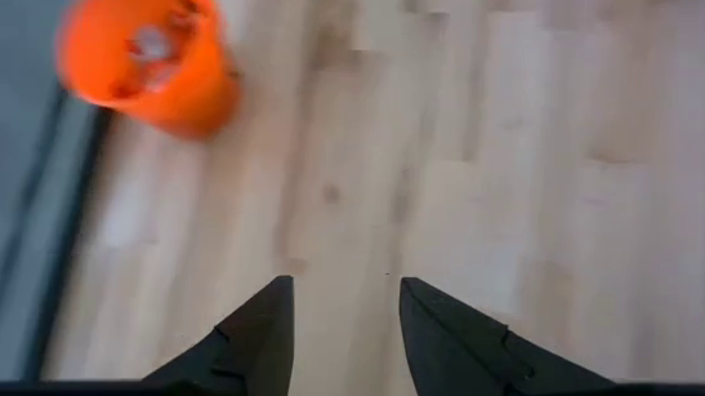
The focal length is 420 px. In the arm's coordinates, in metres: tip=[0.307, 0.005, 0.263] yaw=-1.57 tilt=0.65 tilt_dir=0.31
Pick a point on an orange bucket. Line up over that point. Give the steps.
Orange bucket: at (144, 63)
Going straight down, the gripper lands at: (394, 323)
Error right in the image ≈ -0.225 m
Error up in the image ≈ 0.246 m
Image right, in the arm's axes = (cos(yaw), sin(yaw)) = (cos(-1.57), sin(-1.57)) = (0.001, -1.000)
Image up, in the arm's axes = (-sin(yaw), cos(yaw)) = (1.000, 0.001)
Move = error right * image right + error up * image up = -0.225 * (0.001, -1.000) + 0.246 * (1.000, 0.001) = (0.246, 0.225) m
New position = tip + move = (0.307, 0.005) + (0.246, 0.225) = (0.553, 0.230) m
Length of the move = sqrt(0.246^2 + 0.225^2) = 0.333 m
Lined up to begin with (within 0.02 m)? 0.333 >= 0.02, so no
